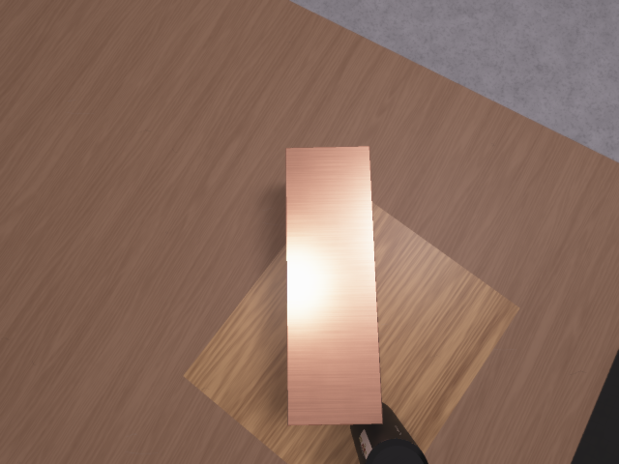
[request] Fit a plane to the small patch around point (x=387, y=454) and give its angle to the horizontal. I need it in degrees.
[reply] 1 deg.
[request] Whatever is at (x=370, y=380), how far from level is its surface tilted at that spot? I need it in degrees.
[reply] 0 deg.
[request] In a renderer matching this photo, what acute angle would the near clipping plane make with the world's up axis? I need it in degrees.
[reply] 80 deg.
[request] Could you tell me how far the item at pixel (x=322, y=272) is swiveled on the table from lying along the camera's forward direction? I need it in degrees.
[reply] 3 deg.
